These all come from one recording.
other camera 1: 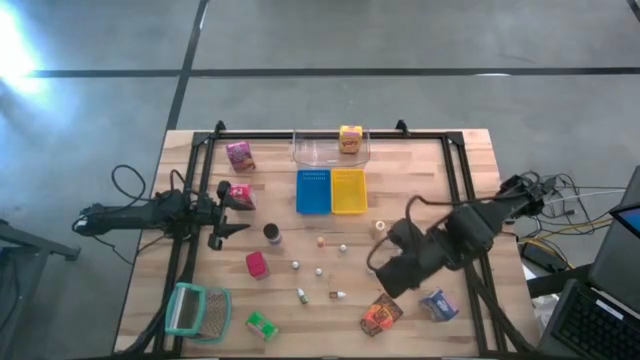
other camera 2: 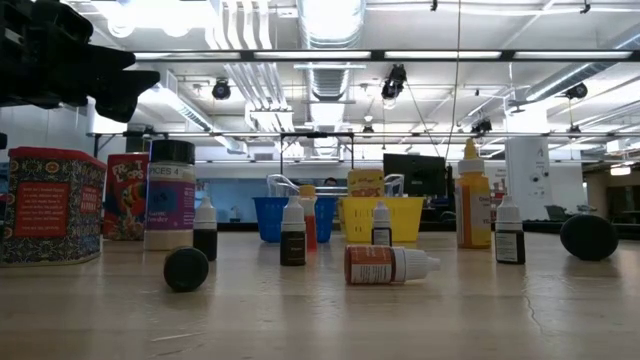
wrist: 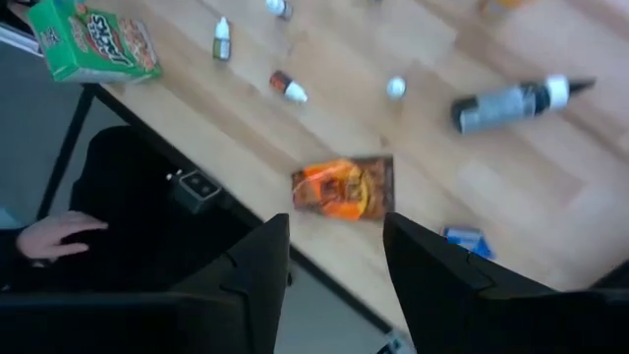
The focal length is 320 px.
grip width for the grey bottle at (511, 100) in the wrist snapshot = 3.2 cm
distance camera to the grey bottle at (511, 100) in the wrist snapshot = 29.6 cm
